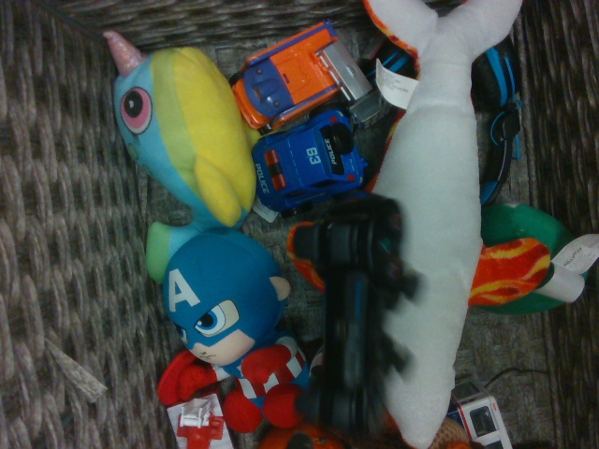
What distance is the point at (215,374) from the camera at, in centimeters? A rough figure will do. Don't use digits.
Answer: thirty-seven centimetres
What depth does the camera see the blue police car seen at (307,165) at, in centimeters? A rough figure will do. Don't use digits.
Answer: thirty-four centimetres
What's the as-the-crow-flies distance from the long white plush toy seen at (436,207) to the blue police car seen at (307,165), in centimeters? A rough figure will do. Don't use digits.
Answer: nine centimetres
